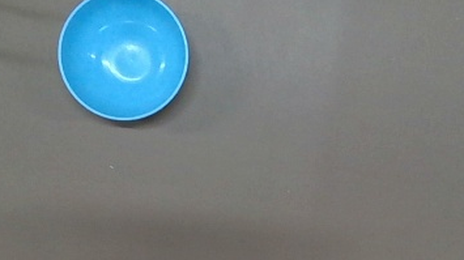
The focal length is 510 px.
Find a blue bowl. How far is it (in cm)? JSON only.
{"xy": [124, 51], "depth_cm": 56.2}
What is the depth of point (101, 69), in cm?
56.1
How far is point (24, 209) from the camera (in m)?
0.591
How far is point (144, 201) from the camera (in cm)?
59.1
